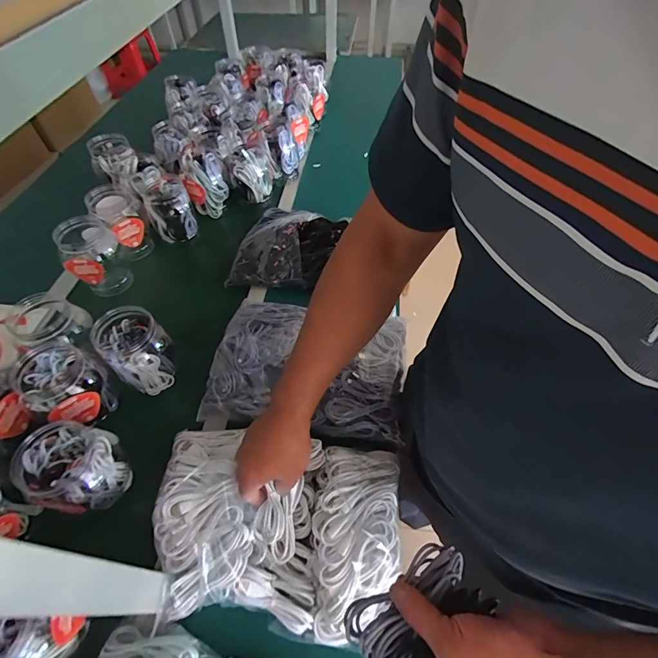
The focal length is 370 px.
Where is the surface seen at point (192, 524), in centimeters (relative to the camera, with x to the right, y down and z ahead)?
(-18.6, 26.6, 50.8)

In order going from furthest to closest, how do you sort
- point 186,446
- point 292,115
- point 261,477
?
point 292,115 → point 186,446 → point 261,477

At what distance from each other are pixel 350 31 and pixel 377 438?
6.405 feet

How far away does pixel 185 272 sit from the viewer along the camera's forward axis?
0.95m

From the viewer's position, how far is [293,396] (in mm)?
427

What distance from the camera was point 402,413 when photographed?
22.60 inches

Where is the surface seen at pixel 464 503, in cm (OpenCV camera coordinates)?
(13.4, 17.3, 36.9)

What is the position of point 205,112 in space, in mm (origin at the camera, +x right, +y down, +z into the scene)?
(-363, -635, 1096)

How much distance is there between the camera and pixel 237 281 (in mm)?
819

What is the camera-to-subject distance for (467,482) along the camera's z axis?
340mm

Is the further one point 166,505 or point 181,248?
point 181,248

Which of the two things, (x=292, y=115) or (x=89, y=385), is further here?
(x=292, y=115)

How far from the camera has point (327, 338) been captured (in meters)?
0.41

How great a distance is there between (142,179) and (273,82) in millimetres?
579

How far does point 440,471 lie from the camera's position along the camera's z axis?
39.5 centimetres

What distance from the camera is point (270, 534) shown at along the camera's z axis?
497mm

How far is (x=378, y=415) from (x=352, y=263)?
298 millimetres

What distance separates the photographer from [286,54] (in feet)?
4.22

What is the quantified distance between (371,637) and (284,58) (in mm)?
1506

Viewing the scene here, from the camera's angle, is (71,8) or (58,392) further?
(58,392)

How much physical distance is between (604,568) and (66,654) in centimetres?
55.4

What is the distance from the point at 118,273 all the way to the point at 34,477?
20.22 inches

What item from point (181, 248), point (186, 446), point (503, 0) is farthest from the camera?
point (181, 248)
